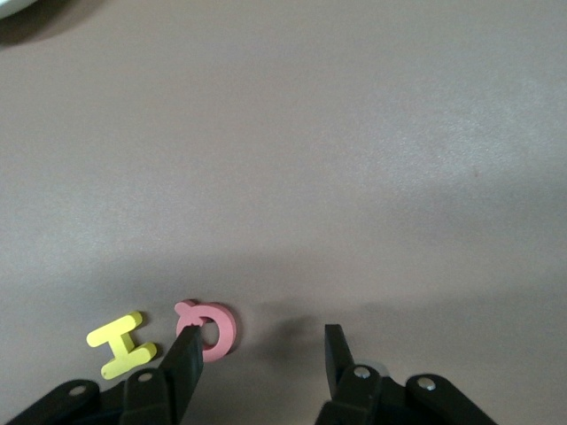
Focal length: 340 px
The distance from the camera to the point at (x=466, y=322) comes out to 18.7 centimeters.
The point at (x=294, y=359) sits 19.5 centimeters from the camera.
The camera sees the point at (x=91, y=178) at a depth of 20.4 centimeters.
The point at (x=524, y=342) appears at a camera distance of 18.4 centimeters.
